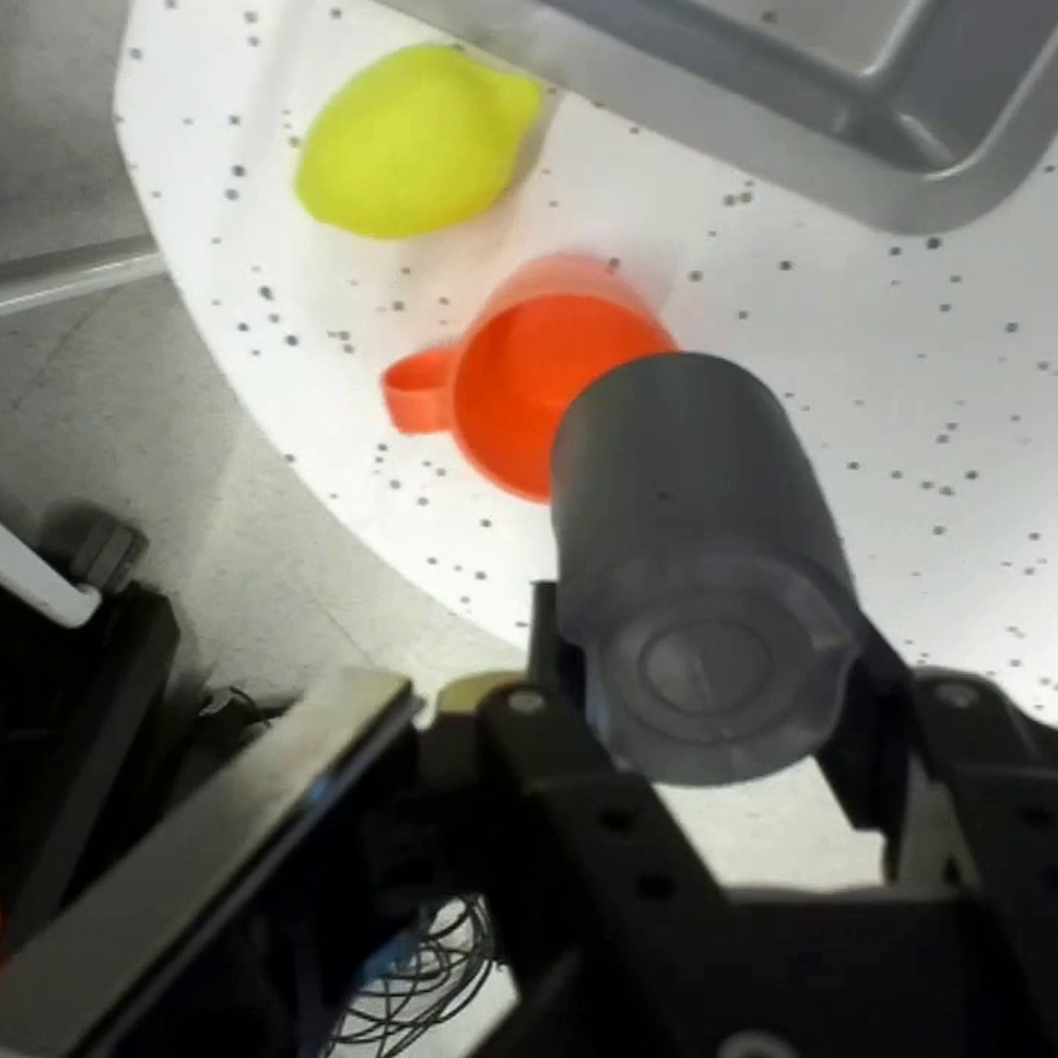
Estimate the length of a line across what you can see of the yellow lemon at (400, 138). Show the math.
Real size ≈ 4.4 cm
Opposite edges: (324, 105), (508, 186)
Apparent size = √((508 − 324)² + (186 − 105)²) = 201 px
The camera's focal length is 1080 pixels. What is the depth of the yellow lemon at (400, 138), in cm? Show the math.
Depth = focal length × real size / apparent size = 1080 × 4.4 / 201 = 23.6 cm
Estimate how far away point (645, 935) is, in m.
0.08
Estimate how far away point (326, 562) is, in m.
0.98
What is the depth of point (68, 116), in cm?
80.2
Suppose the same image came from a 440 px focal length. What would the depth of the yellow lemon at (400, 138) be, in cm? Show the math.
Depth = focal length × real size / apparent size = 440 × 4.4 / 201 = 9.6 cm
